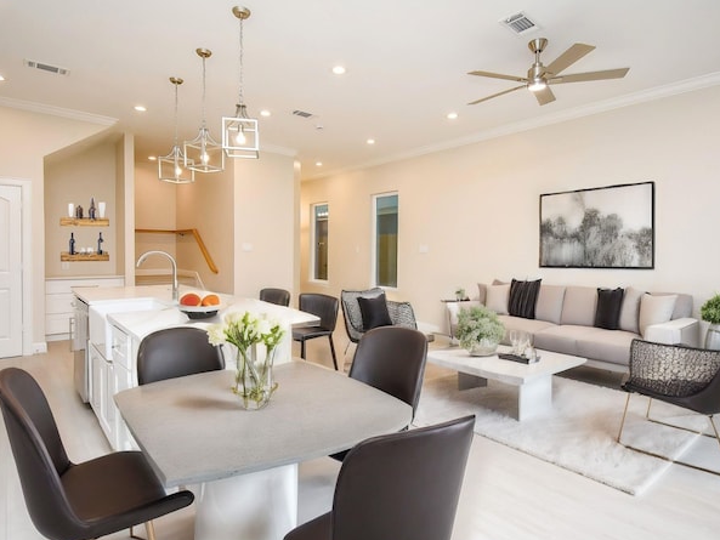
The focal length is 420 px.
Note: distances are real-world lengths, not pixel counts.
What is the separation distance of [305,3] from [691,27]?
9.44ft

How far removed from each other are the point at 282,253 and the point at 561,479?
5330 millimetres

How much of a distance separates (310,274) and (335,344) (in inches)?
138

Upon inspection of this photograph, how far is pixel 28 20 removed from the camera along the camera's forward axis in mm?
3128

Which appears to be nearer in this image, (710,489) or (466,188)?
(710,489)

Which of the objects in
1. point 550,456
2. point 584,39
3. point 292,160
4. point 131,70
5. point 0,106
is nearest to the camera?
point 550,456

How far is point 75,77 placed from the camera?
4.14m

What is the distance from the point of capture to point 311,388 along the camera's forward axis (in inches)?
69.7

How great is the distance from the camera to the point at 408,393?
6.18ft

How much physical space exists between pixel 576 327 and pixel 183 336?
4.13m

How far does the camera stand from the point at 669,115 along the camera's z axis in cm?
433

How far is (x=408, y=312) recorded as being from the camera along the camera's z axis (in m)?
4.85

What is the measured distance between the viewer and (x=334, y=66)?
3808mm

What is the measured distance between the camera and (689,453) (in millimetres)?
2733

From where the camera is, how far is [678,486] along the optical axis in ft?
7.77

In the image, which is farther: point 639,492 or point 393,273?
point 393,273

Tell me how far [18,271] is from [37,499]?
16.6 ft

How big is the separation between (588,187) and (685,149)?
0.96 m

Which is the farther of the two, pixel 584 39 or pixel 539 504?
pixel 584 39

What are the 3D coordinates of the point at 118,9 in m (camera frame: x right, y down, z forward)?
(-1.71, -1.85, 2.96)

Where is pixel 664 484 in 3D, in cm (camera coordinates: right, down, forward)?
(171, 120, 238)

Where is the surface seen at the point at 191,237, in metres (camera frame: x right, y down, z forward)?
(-3.14, -0.61, 7.86)

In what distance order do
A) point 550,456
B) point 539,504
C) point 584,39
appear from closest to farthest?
point 539,504 < point 550,456 < point 584,39
